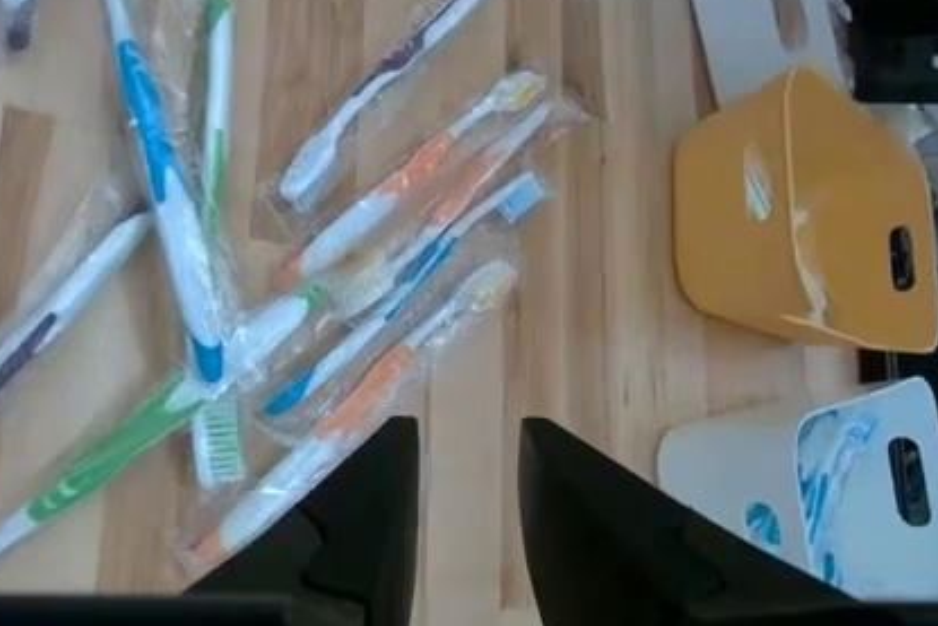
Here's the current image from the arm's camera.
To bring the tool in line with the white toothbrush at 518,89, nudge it right.
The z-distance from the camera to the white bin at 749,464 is 36.6 cm.
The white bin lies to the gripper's right.
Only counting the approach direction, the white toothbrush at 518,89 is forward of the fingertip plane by 28.5 cm.
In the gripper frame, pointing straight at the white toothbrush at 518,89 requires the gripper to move up.
